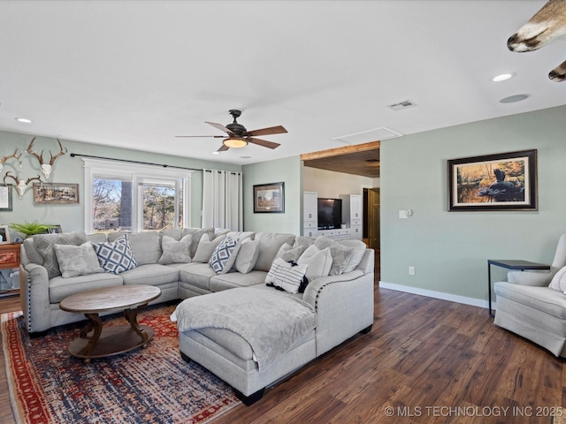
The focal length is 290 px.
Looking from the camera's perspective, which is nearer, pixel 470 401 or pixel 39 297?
pixel 470 401

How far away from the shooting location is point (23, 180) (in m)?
4.49

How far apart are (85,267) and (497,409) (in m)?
4.07

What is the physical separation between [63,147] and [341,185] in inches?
252

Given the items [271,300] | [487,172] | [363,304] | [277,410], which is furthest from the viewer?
[487,172]

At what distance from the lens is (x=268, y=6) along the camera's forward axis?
5.58 feet

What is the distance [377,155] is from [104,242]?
4.95 meters

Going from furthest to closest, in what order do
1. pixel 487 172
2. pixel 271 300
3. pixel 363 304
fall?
pixel 487 172 > pixel 363 304 > pixel 271 300

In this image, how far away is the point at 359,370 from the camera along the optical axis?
2324mm

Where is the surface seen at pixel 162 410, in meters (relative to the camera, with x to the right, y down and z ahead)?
(-0.76, 1.25, 1.85)

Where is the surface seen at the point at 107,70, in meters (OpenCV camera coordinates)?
(-1.47, -1.19, 2.46)

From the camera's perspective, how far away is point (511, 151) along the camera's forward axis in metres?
3.64

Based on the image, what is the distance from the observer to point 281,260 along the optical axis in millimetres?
3006

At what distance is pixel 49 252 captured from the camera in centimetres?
343

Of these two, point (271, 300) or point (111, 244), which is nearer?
point (271, 300)

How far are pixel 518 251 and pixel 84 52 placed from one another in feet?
16.1

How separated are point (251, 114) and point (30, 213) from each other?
3.91 metres

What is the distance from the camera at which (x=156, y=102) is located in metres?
3.21

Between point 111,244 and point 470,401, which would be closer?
point 470,401

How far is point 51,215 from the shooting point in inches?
188

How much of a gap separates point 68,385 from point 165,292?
5.92ft

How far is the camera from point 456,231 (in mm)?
4086

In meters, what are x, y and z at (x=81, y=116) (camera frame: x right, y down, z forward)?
(-2.49, -1.19, 3.64)
